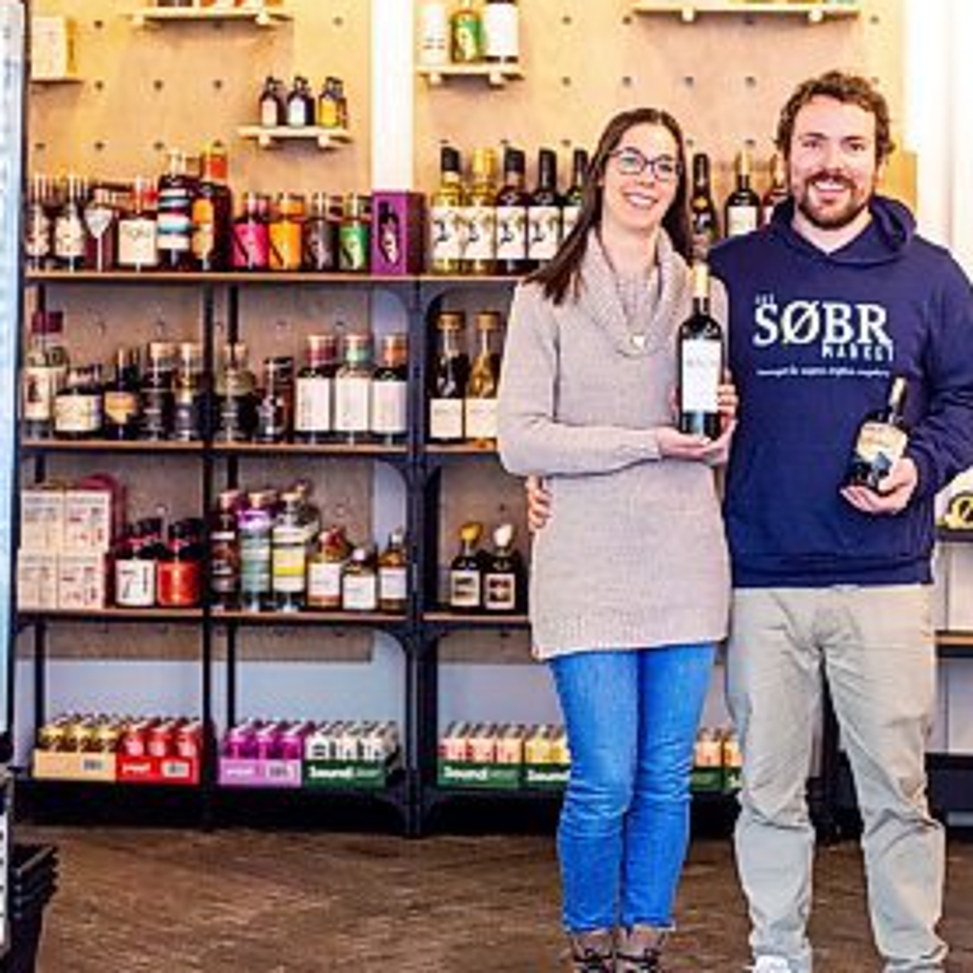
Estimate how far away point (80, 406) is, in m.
7.180
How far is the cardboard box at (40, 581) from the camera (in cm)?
719.1
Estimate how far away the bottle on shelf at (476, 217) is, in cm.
701.2
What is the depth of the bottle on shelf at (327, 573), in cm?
713.3
